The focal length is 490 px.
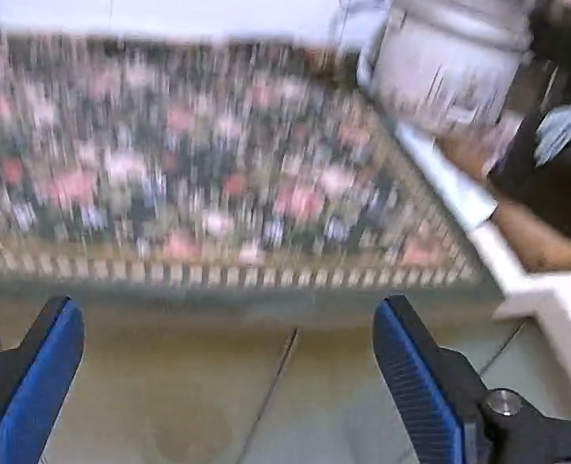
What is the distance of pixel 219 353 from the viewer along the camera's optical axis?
52.6 centimetres

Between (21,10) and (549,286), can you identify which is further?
(21,10)

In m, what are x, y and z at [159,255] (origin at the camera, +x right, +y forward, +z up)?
(-0.118, 0.451, -0.023)

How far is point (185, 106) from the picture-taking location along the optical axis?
68.9 cm

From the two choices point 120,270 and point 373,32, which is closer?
point 120,270

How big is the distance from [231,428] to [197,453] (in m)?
0.104

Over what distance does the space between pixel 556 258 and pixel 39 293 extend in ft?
1.902

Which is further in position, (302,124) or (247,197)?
(302,124)

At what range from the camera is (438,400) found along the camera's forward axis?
81 mm

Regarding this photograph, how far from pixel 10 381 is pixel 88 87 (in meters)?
0.697

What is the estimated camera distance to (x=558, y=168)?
561 millimetres

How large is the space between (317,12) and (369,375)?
2.067 ft

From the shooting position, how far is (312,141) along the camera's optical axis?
0.684 metres

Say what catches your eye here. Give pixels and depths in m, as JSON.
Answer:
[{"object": "white pot", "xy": [450, 64], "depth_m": 0.681}, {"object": "cabinet doors", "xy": [195, 406], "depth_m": 0.605}, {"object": "floral mat", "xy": [165, 182], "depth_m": 0.537}]

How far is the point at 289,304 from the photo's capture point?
45.1 centimetres

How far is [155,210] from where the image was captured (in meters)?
0.499

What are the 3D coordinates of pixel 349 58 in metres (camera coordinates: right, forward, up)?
(0.116, 0.807, 0.298)

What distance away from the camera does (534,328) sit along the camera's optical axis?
587 millimetres
